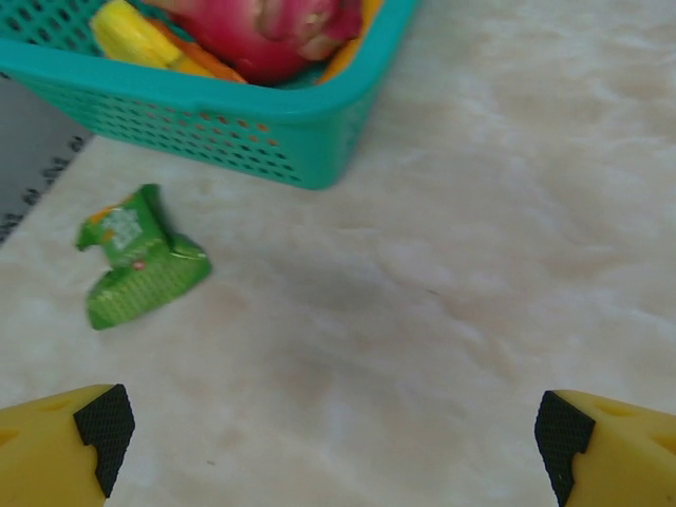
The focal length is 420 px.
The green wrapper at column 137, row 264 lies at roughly 0.235 meters from the camera.
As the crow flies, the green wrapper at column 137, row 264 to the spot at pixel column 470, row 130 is 0.222 meters.
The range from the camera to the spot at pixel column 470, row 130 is 0.271 meters.
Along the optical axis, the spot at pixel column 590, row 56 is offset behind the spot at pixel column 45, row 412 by 0.214 meters.
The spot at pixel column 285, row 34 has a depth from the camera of 0.248 meters.
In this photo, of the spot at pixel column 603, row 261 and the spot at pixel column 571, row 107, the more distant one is the spot at pixel column 571, row 107.
